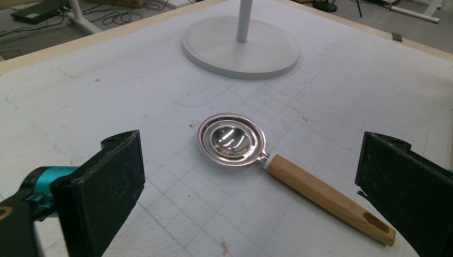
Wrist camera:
Calculate the distance from the steel scoop at (232,139) to the wooden handle at (285,170). 6.4 cm
distance camera the wooden handle 21.7 cm
I'm curious how wide the wooden handle is. 1.8 cm
Estimate the distance from the camera to the steel scoop. 24.8 cm
